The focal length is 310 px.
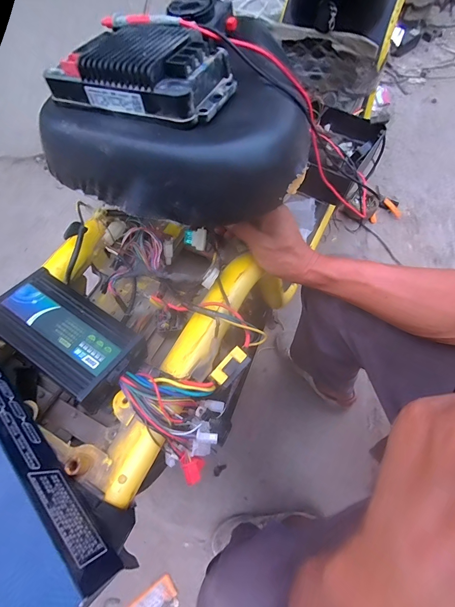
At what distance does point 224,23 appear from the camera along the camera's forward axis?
322 millimetres

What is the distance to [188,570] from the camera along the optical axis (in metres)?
0.70

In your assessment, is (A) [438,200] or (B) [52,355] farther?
(A) [438,200]

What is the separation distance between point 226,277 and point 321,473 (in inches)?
25.44

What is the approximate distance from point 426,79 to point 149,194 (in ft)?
5.55

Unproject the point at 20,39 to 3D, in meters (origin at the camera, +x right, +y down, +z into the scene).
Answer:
(-0.985, -1.251, 1.452)

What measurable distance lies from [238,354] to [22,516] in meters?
0.19

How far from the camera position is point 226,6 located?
0.31 m

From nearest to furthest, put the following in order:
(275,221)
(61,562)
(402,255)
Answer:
(61,562), (275,221), (402,255)

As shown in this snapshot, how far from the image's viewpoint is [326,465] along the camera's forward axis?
0.78 metres

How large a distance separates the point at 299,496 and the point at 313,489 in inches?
1.55

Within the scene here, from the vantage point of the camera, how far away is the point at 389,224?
107.0 cm

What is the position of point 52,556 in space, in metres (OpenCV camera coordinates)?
(-0.109, 0.157, 0.189)

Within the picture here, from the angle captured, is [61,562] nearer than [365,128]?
Yes

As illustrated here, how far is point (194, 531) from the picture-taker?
2.407 feet

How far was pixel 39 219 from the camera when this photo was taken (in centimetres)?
115.1

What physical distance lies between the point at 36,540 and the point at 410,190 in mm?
1340

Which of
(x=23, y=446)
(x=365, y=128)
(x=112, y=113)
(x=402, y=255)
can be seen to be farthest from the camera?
(x=402, y=255)

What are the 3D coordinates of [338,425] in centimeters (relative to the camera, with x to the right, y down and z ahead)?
(29.2, 32.2, 80.8)

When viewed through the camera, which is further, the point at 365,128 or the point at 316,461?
the point at 316,461

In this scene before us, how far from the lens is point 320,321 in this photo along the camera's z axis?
0.48m

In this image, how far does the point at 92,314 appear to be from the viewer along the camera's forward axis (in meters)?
0.33

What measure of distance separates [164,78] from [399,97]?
4.894 ft
